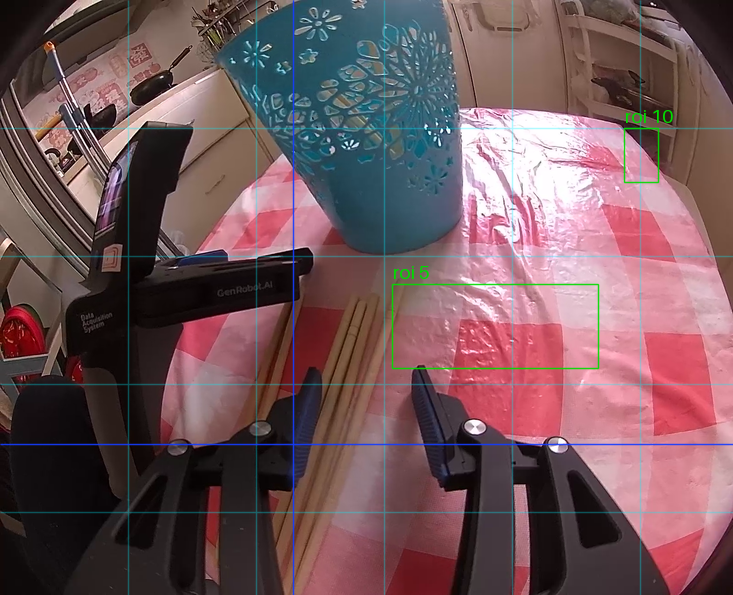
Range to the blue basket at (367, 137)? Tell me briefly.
Around 11.4 centimeters.
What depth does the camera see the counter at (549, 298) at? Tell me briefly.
The counter at (549, 298) sits about 12.8 centimeters away.
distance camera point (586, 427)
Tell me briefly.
Approximately 8.5 centimeters.
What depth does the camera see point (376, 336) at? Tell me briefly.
Around 15.0 centimeters.
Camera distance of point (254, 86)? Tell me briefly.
The camera is 9.5 centimeters from point (254, 86).
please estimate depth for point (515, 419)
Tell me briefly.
About 10.1 centimeters.
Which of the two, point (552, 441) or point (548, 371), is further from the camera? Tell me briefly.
My answer is point (548, 371).
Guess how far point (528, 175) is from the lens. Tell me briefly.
It's 18.9 centimeters away.
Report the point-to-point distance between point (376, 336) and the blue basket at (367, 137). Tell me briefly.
It's about 10.1 centimeters.
